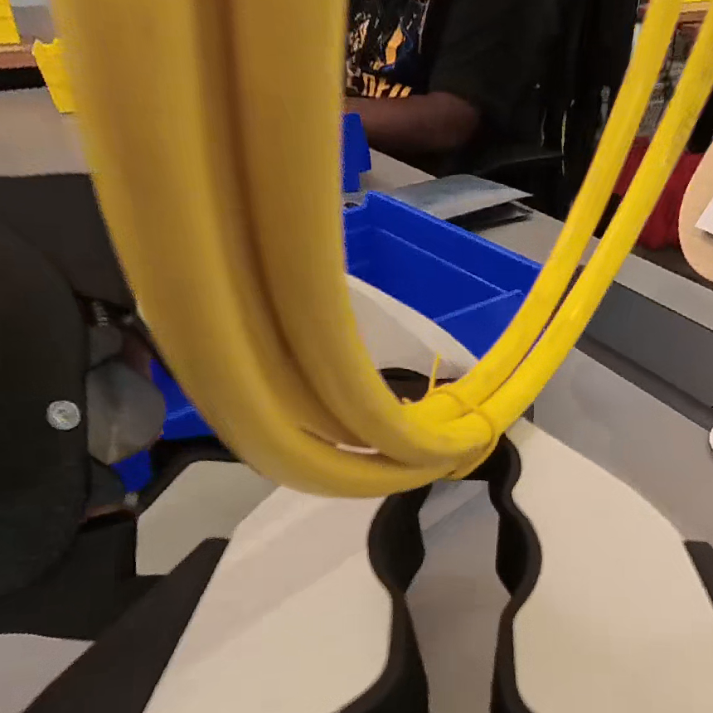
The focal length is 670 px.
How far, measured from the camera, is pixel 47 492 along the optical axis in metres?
0.139

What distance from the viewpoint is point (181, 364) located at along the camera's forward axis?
0.056 m

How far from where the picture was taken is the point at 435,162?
4.283ft

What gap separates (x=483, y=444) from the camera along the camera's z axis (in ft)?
0.314

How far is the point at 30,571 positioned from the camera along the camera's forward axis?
137 millimetres

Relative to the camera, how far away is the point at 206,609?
8.1 cm

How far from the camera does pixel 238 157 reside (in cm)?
5.2
